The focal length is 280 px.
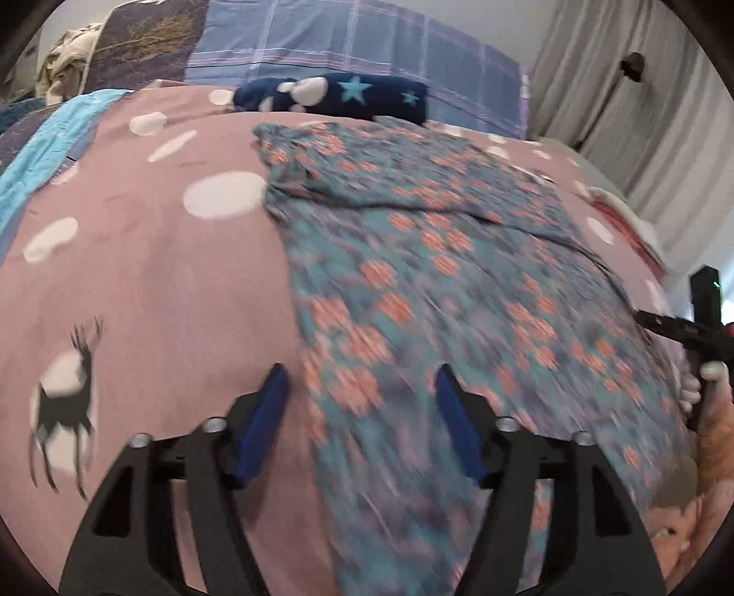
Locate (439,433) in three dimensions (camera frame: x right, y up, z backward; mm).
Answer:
(33, -58, -109)

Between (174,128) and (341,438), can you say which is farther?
(174,128)

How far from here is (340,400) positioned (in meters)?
0.110

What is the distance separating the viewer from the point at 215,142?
0.813ft

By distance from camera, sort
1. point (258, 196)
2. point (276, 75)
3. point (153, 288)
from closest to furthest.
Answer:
point (153, 288)
point (258, 196)
point (276, 75)

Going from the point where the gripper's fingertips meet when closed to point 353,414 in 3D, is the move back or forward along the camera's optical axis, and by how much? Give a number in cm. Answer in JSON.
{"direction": "back", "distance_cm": 2.3}

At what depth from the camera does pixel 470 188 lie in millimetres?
280

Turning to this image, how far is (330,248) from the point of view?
0.164 m

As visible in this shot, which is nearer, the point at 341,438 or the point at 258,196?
the point at 341,438

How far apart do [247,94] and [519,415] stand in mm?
594

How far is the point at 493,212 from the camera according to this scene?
0.251 m

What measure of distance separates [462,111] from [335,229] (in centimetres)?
113.0

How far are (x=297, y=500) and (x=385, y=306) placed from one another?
0.102m

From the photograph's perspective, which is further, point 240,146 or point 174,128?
point 174,128

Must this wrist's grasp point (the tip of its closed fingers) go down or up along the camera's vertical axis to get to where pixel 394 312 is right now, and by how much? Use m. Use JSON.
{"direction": "up", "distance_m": 0.027}

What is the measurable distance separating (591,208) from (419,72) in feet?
2.669

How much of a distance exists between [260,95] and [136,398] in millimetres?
515

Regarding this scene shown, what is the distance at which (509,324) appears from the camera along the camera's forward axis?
0.540 ft

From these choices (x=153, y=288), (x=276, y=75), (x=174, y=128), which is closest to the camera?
(x=153, y=288)

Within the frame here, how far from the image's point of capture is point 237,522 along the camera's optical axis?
0.044 m

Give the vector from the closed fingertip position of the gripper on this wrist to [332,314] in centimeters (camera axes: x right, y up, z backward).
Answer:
(-1.5, 2.7, -0.5)

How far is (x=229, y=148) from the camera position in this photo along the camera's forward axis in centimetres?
23.8

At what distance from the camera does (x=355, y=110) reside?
391mm

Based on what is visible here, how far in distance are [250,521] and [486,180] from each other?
0.407 metres

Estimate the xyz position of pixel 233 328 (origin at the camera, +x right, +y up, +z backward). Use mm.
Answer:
(-61, -14, -121)

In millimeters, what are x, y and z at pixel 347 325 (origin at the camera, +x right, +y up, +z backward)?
(-8, -13, -134)

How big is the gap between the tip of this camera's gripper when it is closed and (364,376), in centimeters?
1.1
